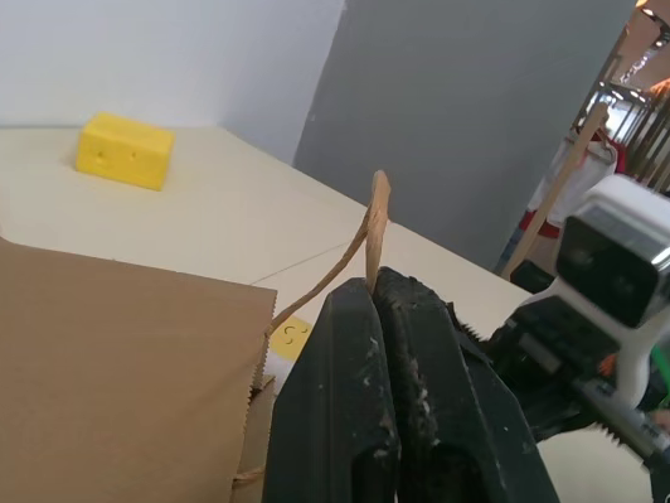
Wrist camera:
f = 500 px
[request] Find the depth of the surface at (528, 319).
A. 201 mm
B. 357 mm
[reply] A.
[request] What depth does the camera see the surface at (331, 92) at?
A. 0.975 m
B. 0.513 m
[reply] A.
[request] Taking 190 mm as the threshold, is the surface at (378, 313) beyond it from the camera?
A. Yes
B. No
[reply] B.
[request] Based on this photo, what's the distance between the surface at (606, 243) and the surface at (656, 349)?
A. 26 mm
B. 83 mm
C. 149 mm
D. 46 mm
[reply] B.
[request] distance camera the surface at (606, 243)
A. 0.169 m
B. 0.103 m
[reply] A.
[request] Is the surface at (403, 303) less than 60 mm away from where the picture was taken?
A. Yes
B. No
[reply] B.
